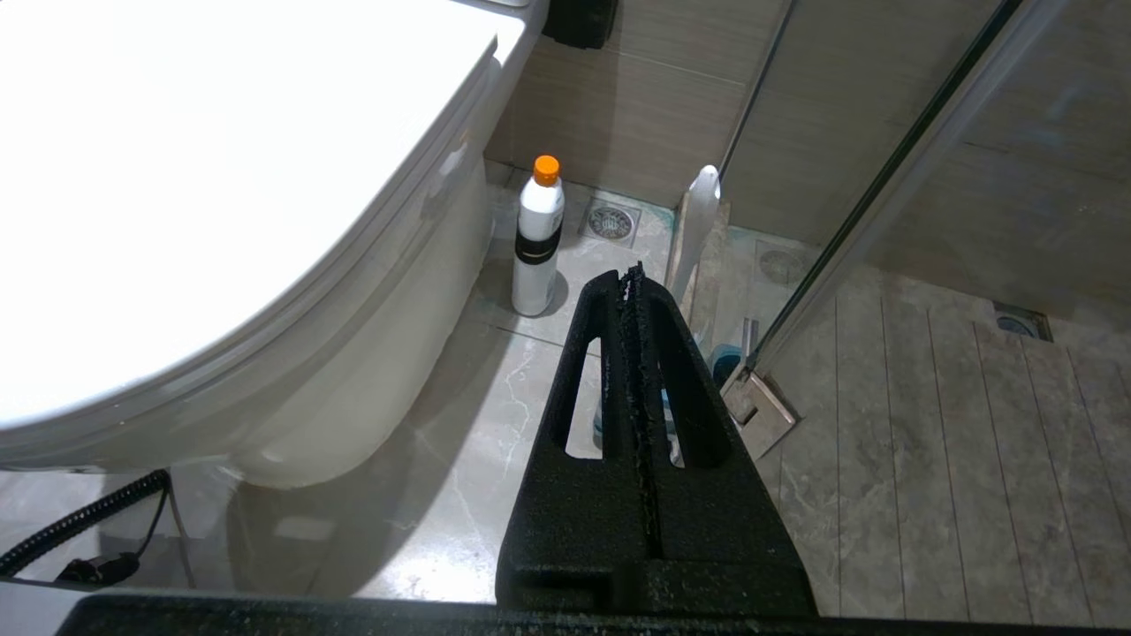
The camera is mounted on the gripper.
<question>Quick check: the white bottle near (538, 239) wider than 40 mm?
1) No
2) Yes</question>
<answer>2) Yes</answer>
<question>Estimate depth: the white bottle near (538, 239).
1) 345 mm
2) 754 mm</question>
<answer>2) 754 mm</answer>
